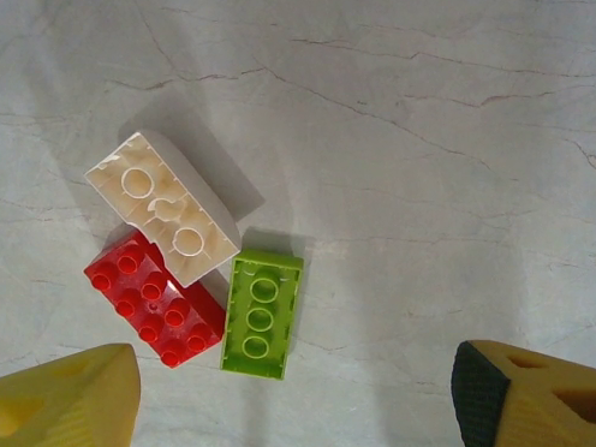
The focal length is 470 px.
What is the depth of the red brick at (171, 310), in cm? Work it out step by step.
Actual size ≈ 6.4 cm
Endpoints: (112, 244), (206, 349)
Size in pixels = √((206 − 112)² + (349 − 244)²) = 141 px
Depth = focal length × actual size ÷ size in pixels = 470 × 6.4 ÷ 141 = 21.3 cm
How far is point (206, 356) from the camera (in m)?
0.246
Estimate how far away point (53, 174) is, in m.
0.217
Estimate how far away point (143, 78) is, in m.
0.199
